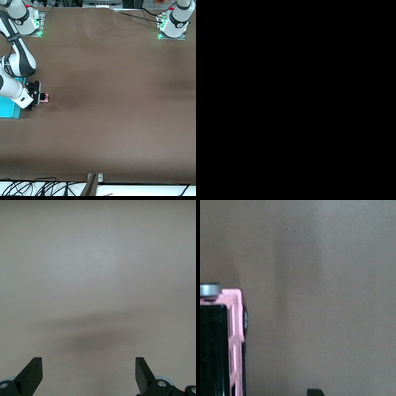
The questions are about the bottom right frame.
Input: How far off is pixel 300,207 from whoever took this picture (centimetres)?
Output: 21.6 centimetres
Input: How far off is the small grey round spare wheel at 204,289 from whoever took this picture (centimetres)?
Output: 17.6 centimetres
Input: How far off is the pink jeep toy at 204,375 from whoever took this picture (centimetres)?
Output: 16.2 centimetres
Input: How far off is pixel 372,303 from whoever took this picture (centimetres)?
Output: 22.6 centimetres
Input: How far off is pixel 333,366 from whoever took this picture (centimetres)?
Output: 22.9 centimetres
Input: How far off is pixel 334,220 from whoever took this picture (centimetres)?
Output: 21.8 centimetres
